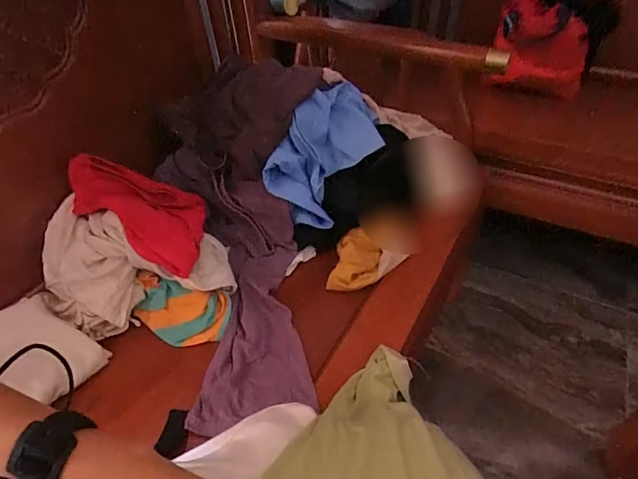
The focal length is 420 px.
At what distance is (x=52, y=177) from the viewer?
25.70 inches

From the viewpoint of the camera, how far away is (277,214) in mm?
658

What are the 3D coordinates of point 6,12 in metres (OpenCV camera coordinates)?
(-0.359, -0.261, 0.481)

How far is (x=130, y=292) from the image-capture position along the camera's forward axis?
1.925ft

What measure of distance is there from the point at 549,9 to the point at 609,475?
1.026 m

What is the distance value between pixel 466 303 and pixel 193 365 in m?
0.766

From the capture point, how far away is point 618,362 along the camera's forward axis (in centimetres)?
97.4

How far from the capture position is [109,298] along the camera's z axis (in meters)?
0.573

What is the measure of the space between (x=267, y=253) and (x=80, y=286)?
27.4cm

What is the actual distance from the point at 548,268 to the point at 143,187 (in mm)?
1032

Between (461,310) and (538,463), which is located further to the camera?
(461,310)

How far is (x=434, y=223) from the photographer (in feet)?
2.323

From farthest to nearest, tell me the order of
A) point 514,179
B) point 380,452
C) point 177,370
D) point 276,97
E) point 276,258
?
point 514,179 > point 276,97 > point 276,258 > point 177,370 > point 380,452

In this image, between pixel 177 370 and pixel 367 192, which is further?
pixel 367 192

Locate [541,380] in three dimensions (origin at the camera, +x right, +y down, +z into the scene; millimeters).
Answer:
(512, 324, 965)

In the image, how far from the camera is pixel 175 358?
581 millimetres

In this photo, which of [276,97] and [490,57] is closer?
[490,57]

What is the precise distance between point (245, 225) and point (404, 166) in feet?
0.917

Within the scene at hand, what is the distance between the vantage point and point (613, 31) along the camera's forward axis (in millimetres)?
1045

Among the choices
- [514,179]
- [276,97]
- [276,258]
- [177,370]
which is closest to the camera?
[177,370]

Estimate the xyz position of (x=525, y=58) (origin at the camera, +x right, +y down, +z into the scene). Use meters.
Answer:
(0.537, -0.471, 1.093)

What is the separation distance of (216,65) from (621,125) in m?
0.918

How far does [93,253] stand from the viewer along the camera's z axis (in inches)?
23.03
